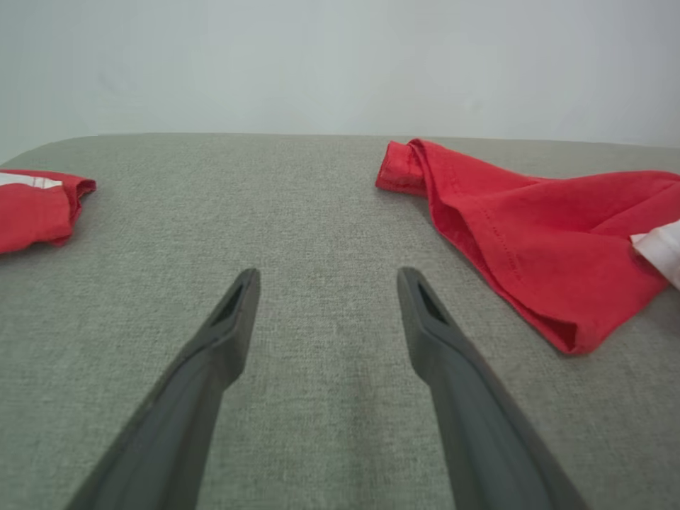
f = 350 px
Query: What's the depth of pixel (100, 183) in this frame?
[A] 276 mm
[B] 161 mm
Result: [A] 276 mm
Query: I'm trying to figure out if pixel (390, 467) or pixel (138, 423) is closer to the camera. Which?
[A] pixel (138, 423)
[B] pixel (390, 467)
Result: [A] pixel (138, 423)
Query: How far away from the viewer does pixel (528, 233) sit?
[A] 211 mm
[B] 27 mm
[C] 54 mm
[D] 107 mm
Result: [A] 211 mm
Query: Could you estimate how far pixel (161, 238) is from the camera?
[A] 668 mm
[B] 220 mm
[C] 383 mm
Result: [B] 220 mm
Query: Given 800 mm, is pixel (499, 35) nearer the camera than that?
[A] No
[B] Yes
Result: [B] Yes
Query: Where along the depth axis is pixel (306, 297), counting from the camera?
[A] 190 mm
[B] 90 mm
Result: [A] 190 mm
Query: What is the direct line distance between pixel (100, 183) and pixel (499, 35)?
[A] 554 mm
[B] 935 mm
Result: [A] 554 mm
Query: Give an estimate of the distance between pixel (306, 297) and pixel (390, 467).
[A] 129 mm
[B] 60 mm
[C] 88 mm
Result: [C] 88 mm
